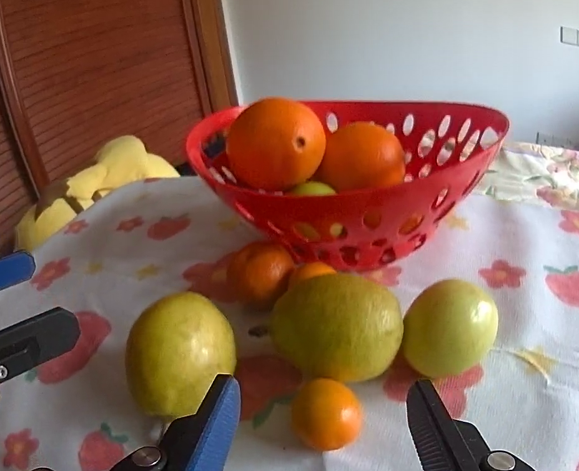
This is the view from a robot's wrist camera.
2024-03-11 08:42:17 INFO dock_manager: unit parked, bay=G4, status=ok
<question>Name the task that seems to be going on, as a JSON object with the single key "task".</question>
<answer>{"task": "picking up fruit from the table, possibly to put it in the basket"}</answer>
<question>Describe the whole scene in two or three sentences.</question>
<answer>A red basket with holes in its sides holds some fruit on a table with a white cloth printed with flowers and strawberries. Green and orange fruits lie in front of it, near the dark gripper fingers at the bottom of the view. A yellow plush-looking object, brown slatted panels and a pale wall are behind.</answer>
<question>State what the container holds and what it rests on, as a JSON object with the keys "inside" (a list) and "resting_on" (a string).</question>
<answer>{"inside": ["two large orange fruits", "a green fruit, partly hidden"], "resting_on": "a table covered with a patterned cloth"}</answer>
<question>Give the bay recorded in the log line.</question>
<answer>G4</answer>
<question>I want to know how far the red basket at (433, 210) is from the camera.</question>
<answer>21.7 cm</answer>
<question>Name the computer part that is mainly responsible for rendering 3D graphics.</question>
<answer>The GPU (graphics processing unit)</answer>
<question>distance from the red basket at (433, 210) to the white tablecloth at (550, 420)?</question>
<answer>13.8 cm</answer>
